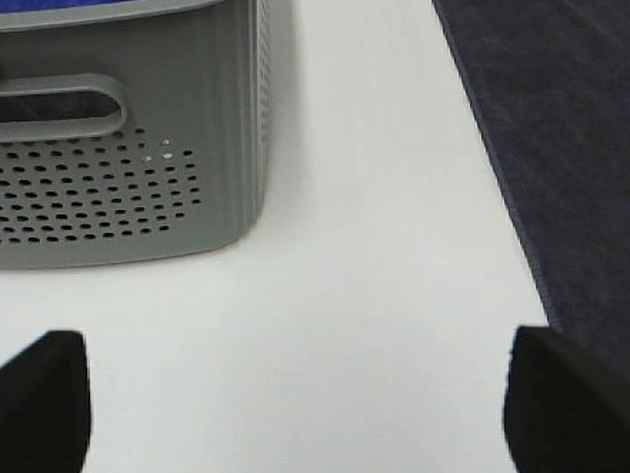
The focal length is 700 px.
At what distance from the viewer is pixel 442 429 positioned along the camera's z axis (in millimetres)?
368

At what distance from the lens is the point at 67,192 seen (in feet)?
1.179

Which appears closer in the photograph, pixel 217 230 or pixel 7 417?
pixel 7 417

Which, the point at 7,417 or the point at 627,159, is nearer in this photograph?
the point at 7,417

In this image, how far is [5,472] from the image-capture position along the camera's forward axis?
90 millimetres

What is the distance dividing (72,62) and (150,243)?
0.141 meters

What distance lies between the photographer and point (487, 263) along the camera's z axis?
0.429 metres

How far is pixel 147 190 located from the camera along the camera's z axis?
0.365 m

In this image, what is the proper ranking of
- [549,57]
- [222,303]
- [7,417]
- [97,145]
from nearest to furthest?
1. [7,417]
2. [97,145]
3. [222,303]
4. [549,57]

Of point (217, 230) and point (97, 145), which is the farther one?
point (217, 230)

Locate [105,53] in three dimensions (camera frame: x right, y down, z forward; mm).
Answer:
(-87, -75, 286)

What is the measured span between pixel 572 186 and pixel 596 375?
0.390 metres

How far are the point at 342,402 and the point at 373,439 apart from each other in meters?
0.025

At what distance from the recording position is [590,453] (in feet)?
0.312

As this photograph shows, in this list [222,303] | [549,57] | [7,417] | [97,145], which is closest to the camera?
[7,417]

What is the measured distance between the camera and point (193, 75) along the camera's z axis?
12.08 inches

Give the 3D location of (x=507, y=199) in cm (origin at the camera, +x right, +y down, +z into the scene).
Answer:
(12.5, -2.4, 45.9)

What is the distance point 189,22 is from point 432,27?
0.330 metres

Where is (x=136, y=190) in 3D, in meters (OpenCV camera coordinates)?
(-0.093, -0.024, 0.363)

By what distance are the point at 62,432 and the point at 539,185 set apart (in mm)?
409

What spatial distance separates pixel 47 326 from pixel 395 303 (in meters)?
0.197

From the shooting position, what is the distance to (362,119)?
19.75 inches

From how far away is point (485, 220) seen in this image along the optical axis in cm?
44.9
